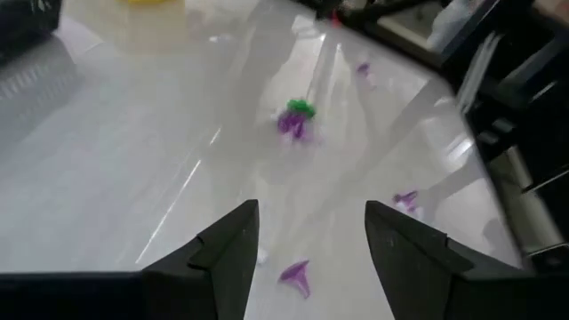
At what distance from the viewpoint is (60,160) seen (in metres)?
0.189

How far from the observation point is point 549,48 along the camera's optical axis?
5.918 feet

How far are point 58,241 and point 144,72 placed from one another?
0.556ft

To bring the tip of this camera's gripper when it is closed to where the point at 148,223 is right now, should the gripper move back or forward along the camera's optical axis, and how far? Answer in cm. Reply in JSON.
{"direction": "forward", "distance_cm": 7.6}

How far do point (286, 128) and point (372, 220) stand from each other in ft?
0.681

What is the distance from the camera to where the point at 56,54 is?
0.797ft

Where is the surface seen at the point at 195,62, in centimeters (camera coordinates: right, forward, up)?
(-9.9, 30.8, 10.7)

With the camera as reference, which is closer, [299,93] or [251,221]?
[251,221]

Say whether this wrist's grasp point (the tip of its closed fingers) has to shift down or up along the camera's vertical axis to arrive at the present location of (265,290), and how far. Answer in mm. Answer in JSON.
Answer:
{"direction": "down", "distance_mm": 64}

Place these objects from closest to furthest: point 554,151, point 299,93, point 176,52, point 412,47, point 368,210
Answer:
point 368,210, point 176,52, point 299,93, point 412,47, point 554,151

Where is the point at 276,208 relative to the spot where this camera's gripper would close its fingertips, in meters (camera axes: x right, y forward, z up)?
(-0.018, 0.121, -0.018)

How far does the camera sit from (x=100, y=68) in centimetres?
25.3

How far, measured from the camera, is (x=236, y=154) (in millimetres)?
250

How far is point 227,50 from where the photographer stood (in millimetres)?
346

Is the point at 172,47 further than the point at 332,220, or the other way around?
the point at 172,47

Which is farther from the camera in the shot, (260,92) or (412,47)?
(412,47)

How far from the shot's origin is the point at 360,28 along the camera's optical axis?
550mm

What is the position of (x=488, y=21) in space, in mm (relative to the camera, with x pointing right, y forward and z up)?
(358, 506, 250)

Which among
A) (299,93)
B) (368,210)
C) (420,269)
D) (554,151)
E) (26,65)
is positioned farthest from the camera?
(554,151)

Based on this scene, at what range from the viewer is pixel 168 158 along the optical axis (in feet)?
0.726

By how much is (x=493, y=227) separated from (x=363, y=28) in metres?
0.411

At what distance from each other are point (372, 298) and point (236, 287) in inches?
6.74

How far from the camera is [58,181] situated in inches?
7.11

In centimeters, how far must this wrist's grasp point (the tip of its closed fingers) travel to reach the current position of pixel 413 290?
4.5

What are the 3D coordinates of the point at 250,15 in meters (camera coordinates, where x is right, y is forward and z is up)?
(-0.055, 0.427, 0.219)

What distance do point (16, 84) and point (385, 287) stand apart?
27.8 centimetres

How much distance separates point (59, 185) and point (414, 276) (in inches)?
8.11
